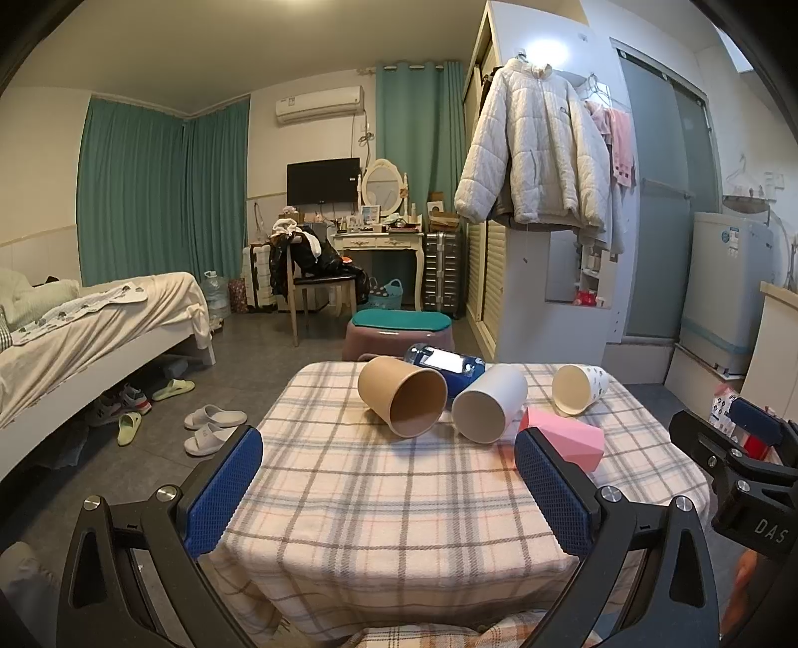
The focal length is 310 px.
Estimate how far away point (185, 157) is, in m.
2.714
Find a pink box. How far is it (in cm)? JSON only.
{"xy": [580, 441], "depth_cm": 25.8}
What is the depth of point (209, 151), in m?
2.701
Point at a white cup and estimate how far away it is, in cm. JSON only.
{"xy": [577, 386], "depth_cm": 36.9}
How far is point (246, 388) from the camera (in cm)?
147.8
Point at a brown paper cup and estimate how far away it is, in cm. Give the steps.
Location: (408, 405)
Opposite edges: (357, 385), (442, 410)
Size in pixels = sqrt((442 - 357)^2 + (410 - 385)^2) = 89 px
Real size: about 11.4 cm
Depth = focal length * real size / size in pixels = 310 * 11.4 / 89 = 39.7 cm
